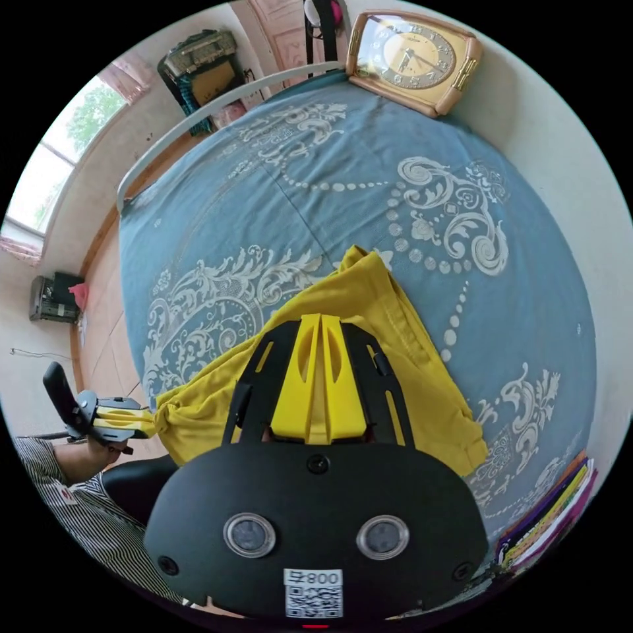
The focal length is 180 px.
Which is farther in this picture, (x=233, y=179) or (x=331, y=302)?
(x=233, y=179)

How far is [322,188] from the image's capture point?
309mm

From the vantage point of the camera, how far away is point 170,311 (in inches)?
12.99

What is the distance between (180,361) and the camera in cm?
31.4

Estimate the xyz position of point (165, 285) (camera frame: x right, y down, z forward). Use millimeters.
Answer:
(-364, -87, 341)

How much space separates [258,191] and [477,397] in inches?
23.15

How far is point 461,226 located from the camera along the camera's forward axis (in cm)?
26.1

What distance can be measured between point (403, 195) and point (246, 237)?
0.315 metres

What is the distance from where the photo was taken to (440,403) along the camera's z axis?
0.227 meters

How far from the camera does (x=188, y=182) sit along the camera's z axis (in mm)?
375

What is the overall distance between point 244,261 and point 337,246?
0.558ft

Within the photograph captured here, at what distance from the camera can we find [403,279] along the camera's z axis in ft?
0.898

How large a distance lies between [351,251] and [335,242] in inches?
2.42

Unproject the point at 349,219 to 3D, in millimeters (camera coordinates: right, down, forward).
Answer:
(52, -180, 296)

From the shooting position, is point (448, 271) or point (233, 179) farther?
point (233, 179)

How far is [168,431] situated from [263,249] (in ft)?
1.382

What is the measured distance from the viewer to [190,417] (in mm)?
259

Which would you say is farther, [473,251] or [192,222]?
[192,222]

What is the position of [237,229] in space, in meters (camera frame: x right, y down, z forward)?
(-0.166, -0.187, 0.326)

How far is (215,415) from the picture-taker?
0.260 metres

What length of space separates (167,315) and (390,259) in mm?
465
